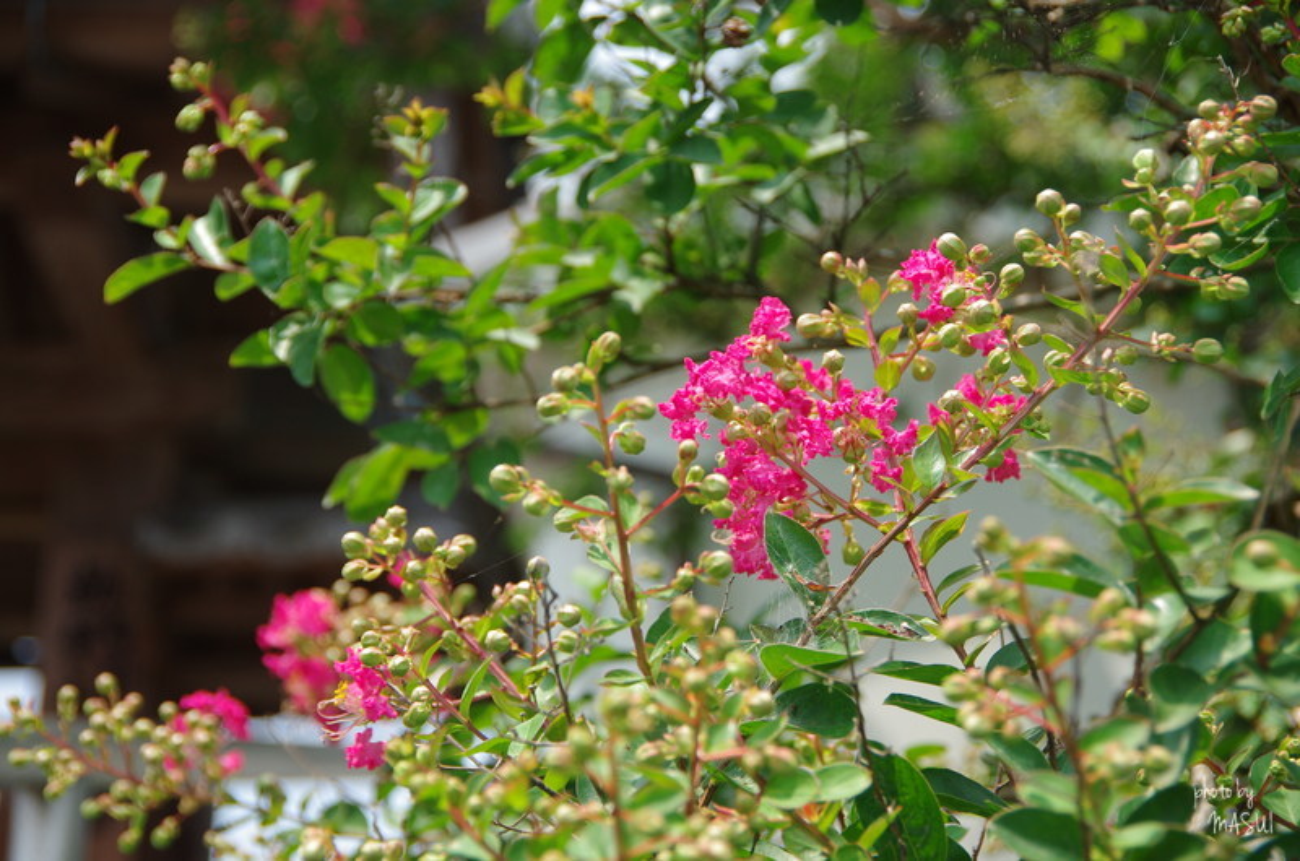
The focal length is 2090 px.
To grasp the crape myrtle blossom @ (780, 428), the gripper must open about 97 millimetres.
